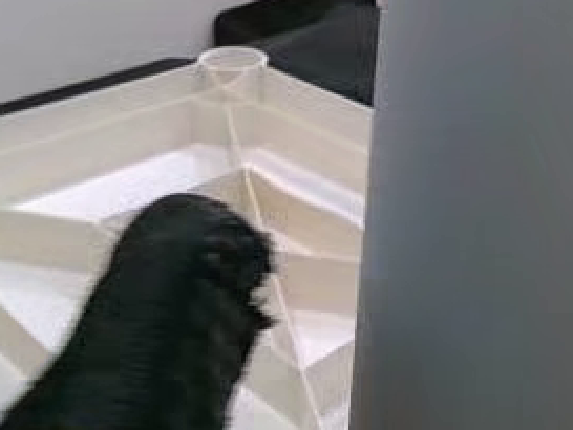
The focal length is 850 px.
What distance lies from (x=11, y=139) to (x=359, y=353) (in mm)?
472

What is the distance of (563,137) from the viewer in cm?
7.5

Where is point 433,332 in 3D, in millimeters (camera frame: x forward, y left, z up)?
(87, -16, -12)

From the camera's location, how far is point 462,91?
77 mm

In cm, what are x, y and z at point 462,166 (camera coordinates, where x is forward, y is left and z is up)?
(7.9, -1.7, 0.5)

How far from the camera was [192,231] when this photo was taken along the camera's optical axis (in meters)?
0.090

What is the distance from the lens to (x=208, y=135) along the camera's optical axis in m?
0.584

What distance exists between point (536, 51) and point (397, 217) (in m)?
0.023

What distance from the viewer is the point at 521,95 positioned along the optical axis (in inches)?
2.94

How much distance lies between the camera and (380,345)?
0.093 metres

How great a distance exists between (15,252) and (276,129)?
192 mm

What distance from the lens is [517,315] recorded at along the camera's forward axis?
8.3cm

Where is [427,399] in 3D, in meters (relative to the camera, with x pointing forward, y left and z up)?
(0.090, -0.016, -0.020)

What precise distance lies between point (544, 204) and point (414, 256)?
0.048 ft

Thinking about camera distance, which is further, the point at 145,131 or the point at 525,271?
the point at 145,131

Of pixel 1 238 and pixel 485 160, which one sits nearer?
pixel 485 160

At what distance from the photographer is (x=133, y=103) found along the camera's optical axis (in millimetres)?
577

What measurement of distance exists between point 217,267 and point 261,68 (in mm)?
535

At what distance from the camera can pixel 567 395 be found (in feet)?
0.283

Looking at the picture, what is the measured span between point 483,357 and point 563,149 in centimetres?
2.3
